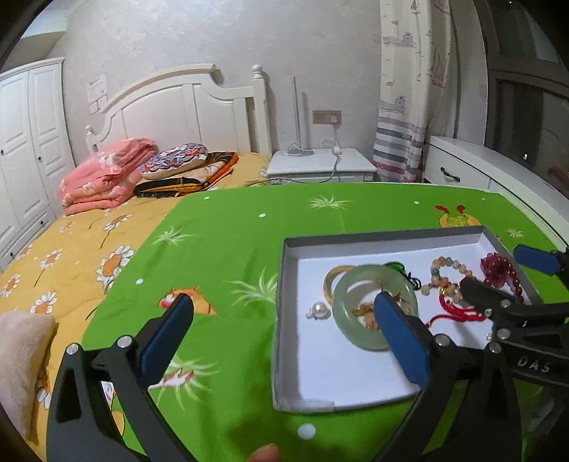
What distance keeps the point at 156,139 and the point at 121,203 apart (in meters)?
0.57

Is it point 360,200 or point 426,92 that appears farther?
point 426,92

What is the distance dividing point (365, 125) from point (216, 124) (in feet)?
3.07

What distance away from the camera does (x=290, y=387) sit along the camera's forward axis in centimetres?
13.4

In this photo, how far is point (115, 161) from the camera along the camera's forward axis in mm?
903

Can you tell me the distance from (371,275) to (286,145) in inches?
49.90

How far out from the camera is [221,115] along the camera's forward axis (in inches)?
46.15

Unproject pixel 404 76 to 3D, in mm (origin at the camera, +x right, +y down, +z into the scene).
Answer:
(579, -756, 727)

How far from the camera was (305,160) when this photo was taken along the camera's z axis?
1.10m

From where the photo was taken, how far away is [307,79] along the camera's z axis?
105.7 cm

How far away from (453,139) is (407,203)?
0.74m

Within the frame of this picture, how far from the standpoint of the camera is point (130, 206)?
2.957 feet

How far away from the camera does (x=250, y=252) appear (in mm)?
271

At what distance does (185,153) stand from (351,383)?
1106mm

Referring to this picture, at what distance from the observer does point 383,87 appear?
2.789 ft

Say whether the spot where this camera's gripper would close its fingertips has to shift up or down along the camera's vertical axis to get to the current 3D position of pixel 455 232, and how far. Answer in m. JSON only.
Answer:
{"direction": "up", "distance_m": 0.037}

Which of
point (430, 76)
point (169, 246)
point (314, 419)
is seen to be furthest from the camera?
point (430, 76)

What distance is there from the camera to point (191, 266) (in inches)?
10.17

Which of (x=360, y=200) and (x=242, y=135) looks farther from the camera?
(x=242, y=135)

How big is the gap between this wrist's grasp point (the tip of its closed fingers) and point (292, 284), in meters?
0.09

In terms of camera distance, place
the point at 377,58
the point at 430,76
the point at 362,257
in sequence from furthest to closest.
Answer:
the point at 377,58 > the point at 430,76 > the point at 362,257

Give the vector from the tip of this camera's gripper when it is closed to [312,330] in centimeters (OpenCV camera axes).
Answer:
(2.5, 4.8, 4.5)

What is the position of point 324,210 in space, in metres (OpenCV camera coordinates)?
(0.064, -0.036, 0.342)

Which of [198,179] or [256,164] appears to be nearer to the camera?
[198,179]

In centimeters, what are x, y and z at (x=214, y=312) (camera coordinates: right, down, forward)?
(-6.7, 7.7, 19.8)

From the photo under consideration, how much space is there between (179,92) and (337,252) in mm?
1434

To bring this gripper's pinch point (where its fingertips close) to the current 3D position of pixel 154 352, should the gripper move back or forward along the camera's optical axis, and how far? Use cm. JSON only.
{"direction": "back", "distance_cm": 6.6}
